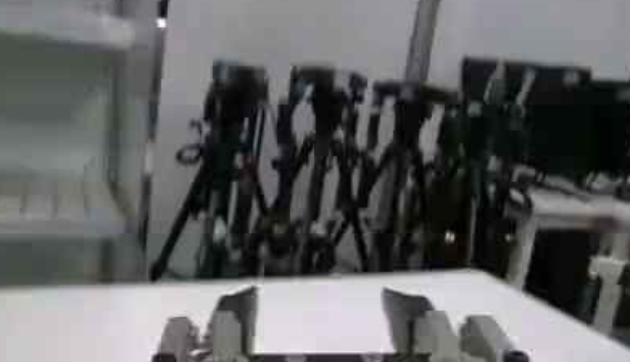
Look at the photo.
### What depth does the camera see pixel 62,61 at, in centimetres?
about 123 cm

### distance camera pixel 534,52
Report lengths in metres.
about 2.23 m

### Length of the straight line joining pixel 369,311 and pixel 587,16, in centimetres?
about 219 cm

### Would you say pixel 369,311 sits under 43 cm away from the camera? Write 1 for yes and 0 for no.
0

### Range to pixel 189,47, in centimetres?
about 156 cm

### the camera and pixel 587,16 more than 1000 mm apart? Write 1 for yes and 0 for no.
1

